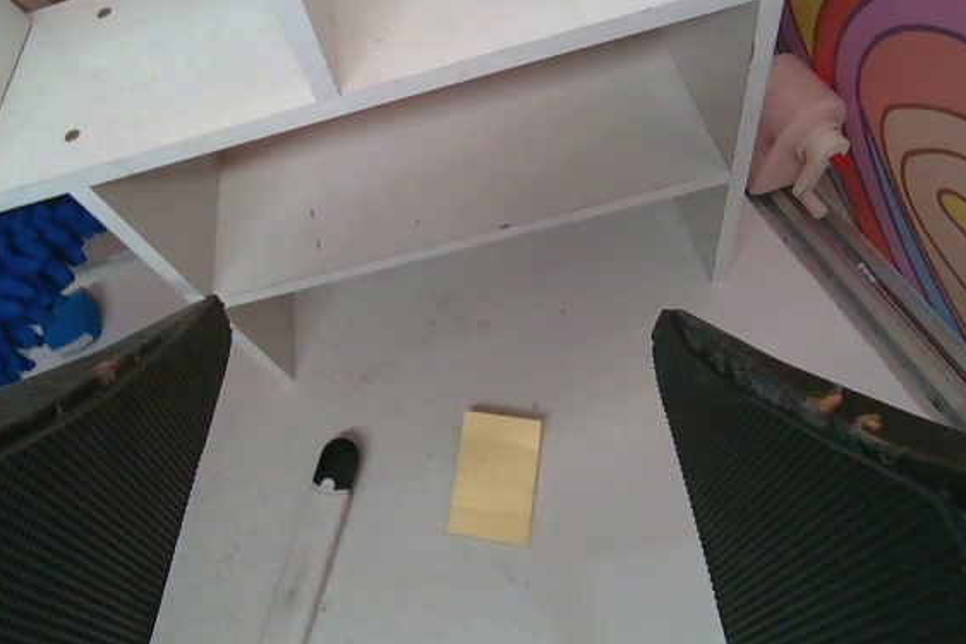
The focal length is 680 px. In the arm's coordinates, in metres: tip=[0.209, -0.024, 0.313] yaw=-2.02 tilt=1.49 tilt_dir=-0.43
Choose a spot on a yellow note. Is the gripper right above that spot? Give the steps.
Yellow note: pixel (501, 447)
Spot straight below the gripper: (570, 565)
Offset right in the image ≈ -0.036 m
Offset up in the image ≈ 0.070 m
Image right, in the arm's axes = (cos(yaw), sin(yaw)) = (cos(-2.02), sin(-2.02)) = (-0.434, -0.901)
Image up, in the arm's axes = (-sin(yaw), cos(yaw)) = (0.901, -0.434)
Move = offset right * image right + offset up * image up = -0.036 * (-0.434, -0.901) + 0.070 * (0.901, -0.434) = (0.079, 0.002) m
Target = tip + move = (0.209, -0.024) + (0.079, 0.002) = (0.288, -0.022) m
Distance to move = sqrt(0.079^2 + 0.002^2) = 0.079 m
Lined up (within 0.02 m)? 0.079 >= 0.02, so no
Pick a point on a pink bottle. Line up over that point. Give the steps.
Pink bottle: pixel (798, 139)
Spot straight below the gripper: (570, 565)
Offset right in the image ≈ 0.184 m
Offset up in the image ≈ 0.252 m
Image right, in the arm's axes = (cos(yaw), sin(yaw)) = (cos(-2.02), sin(-2.02)) = (-0.434, -0.901)
Image up, in the arm's axes = (-sin(yaw), cos(yaw)) = (0.901, -0.434)
Move = offset right * image right + offset up * image up = 0.184 * (-0.434, -0.901) + 0.252 * (0.901, -0.434) = (0.147, -0.275) m
Target = tip + move = (0.209, -0.024) + (0.147, -0.275) = (0.356, -0.299) m
Distance to move = sqrt(0.147^2 + (-0.275)^2) = 0.312 m
Already lined up (within 0.02 m)? 0.312 >= 0.02, so no
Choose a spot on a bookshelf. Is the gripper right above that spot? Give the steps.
Bookshelf: pixel (524, 45)
Spot straight below the gripper: (570, 565)
Offset right in the image ≈ 0.019 m, ignoring height (the point only appears left of the landing spot because of the viewpoint)
Offset up in the image ≈ 0.159 m
Image right, in the arm's axes = (cos(yaw), sin(yaw)) = (cos(-2.02), sin(-2.02)) = (-0.434, -0.901)
Image up, in the arm's axes = (-sin(yaw), cos(yaw)) = (0.901, -0.434)
Move = offset right * image right + offset up * image up = 0.019 * (-0.434, -0.901) + 0.159 * (0.901, -0.434) = (0.135, -0.086) m
Target = tip + move = (0.209, -0.024) + (0.135, -0.086) = (0.344, -0.110) m
Distance to move = sqrt(0.135^2 + (-0.086)^2) = 0.160 m
Lined up (within 0.02 m)? 0.160 >= 0.02, so no
